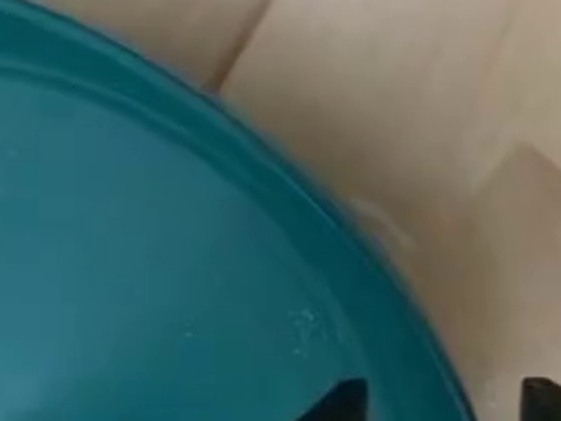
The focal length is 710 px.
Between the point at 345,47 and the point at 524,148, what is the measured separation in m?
0.034

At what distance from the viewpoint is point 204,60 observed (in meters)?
0.124

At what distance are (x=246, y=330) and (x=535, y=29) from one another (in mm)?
73

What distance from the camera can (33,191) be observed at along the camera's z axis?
0.460 feet

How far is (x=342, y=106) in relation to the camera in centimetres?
12.1

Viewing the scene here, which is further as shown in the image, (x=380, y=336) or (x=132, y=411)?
(x=132, y=411)

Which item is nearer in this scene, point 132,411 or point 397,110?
point 397,110

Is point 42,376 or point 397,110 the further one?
point 42,376

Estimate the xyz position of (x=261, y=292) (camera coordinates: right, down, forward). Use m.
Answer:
(-0.003, 0.015, 0.132)

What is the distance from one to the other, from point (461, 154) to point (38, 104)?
0.241 feet

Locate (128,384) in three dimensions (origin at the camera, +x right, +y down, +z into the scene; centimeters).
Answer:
(-3.1, 3.6, 14.9)

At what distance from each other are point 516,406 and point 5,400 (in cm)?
10.8

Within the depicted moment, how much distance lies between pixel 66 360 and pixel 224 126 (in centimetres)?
6.6

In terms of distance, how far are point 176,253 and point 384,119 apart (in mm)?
46

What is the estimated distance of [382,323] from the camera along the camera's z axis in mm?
123

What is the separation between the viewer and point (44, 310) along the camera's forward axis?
14.9cm

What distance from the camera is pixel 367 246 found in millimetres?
115

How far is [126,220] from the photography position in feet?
0.447

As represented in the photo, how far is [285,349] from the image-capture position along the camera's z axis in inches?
5.30

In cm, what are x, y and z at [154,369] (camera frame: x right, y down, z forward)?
(-2.5, 3.2, 14.6)

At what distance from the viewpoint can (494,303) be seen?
0.421 ft
